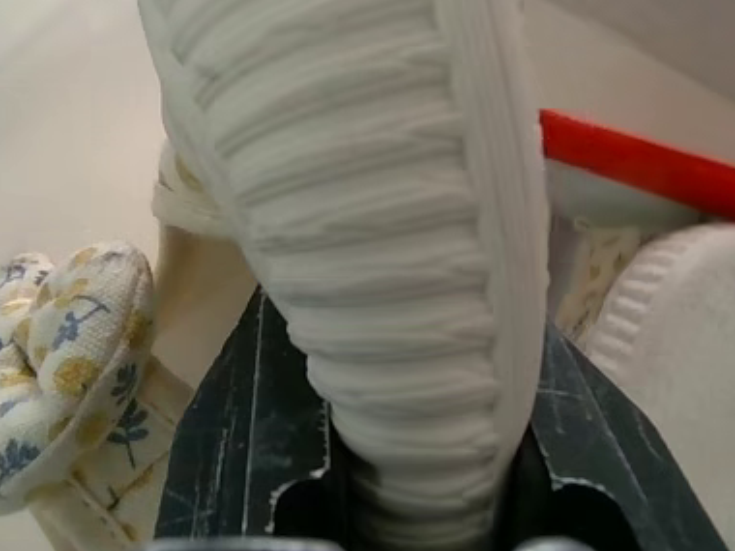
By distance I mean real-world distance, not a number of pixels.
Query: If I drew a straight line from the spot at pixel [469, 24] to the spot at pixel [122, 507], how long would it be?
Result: Measured point to point, the spot at pixel [469, 24] and the spot at pixel [122, 507] are 9.8 centimeters apart.
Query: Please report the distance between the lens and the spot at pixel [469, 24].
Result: The distance between the camera and the spot at pixel [469, 24] comes out to 5.5 centimeters.
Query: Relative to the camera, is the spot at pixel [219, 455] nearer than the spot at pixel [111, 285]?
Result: Yep.
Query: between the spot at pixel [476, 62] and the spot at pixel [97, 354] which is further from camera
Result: For the spot at pixel [476, 62] versus the spot at pixel [97, 354], the deeper object is the spot at pixel [97, 354].
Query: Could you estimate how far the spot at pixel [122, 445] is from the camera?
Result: Measured from the camera, the spot at pixel [122, 445] is 12.0 centimeters away.
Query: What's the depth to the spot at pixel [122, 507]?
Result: The spot at pixel [122, 507] has a depth from the camera of 12.1 centimeters.
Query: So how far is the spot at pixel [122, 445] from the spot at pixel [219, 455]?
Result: The actual distance between the spot at pixel [122, 445] and the spot at pixel [219, 455] is close to 6.7 centimeters.
